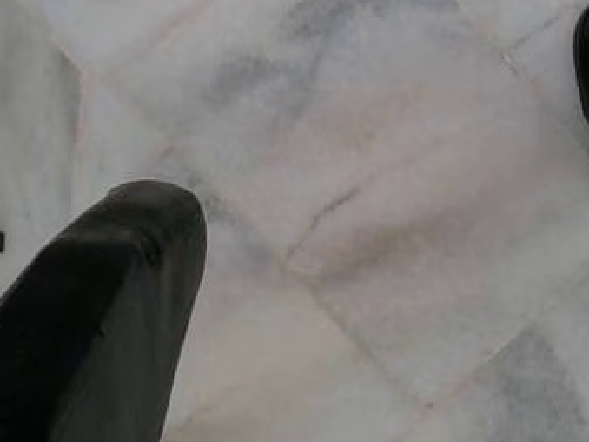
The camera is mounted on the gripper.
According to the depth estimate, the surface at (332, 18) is 599 millimeters from the camera.
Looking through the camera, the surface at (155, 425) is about 88 millimeters away.
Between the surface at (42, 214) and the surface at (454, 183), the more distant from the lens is the surface at (42, 214).
